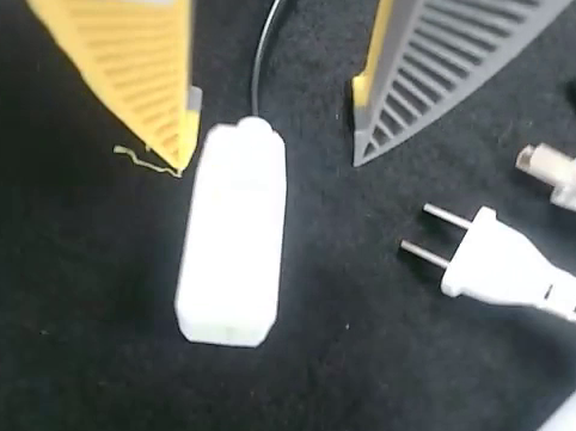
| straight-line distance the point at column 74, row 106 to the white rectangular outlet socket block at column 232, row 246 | 0.074 metres. |
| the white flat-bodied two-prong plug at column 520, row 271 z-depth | 0.131 metres. |
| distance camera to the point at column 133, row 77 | 0.101 metres. |
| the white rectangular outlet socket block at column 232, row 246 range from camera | 0.124 metres. |
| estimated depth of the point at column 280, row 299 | 0.148 metres. |
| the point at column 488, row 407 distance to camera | 0.138 metres. |
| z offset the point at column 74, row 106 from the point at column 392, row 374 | 0.023 metres. |
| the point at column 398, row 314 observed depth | 0.146 metres. |
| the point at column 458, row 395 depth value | 0.139 metres. |
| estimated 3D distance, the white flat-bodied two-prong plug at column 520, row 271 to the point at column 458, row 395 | 0.037 metres. |
